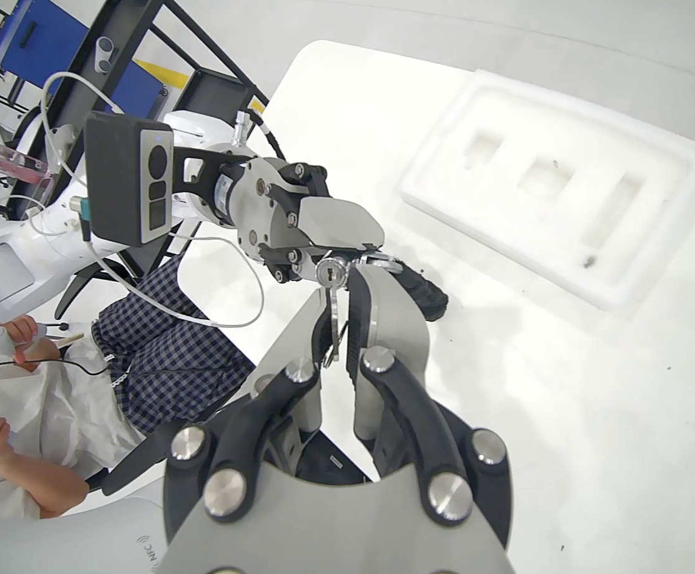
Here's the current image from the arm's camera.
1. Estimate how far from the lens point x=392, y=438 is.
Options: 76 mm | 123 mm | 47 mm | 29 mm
76 mm
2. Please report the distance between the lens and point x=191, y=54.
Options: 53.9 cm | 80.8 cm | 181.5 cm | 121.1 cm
181.5 cm
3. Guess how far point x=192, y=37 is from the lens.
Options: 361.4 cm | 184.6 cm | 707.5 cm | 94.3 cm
184.6 cm
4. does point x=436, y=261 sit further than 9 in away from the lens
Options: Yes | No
Yes
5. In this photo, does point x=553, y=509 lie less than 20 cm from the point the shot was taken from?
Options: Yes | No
No
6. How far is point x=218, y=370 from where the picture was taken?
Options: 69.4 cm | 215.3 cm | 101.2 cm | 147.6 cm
69.4 cm
